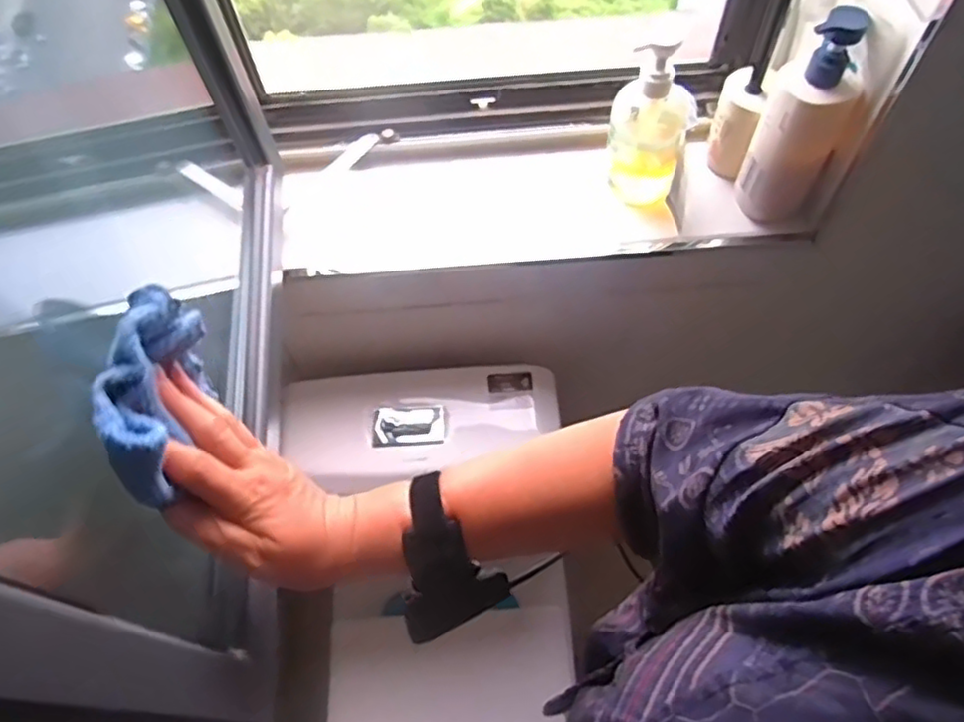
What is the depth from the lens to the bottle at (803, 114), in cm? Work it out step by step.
Opposite edges: (854, 5), (757, 224)
Real span across the view ≈ 22.9 cm
Apparent span = sqrt((854 - 757)^2 + (224 - 5)^2) = 240 px
Focal length ≈ 660 px
Depth = focal length * real span / apparent span = 660 * 22.9 / 240 = 63.0 cm
